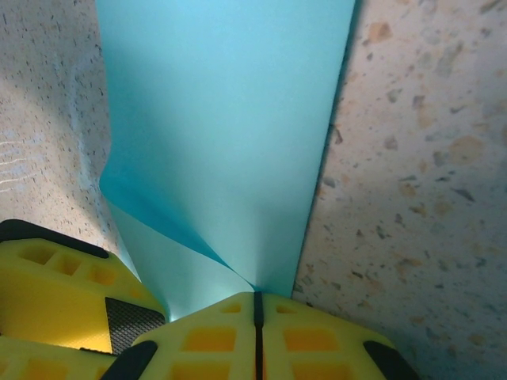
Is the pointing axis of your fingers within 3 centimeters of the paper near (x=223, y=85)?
no
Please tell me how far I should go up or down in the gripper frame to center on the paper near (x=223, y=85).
up 6.2 centimeters
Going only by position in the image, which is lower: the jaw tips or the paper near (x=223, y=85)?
the jaw tips
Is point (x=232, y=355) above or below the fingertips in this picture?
below
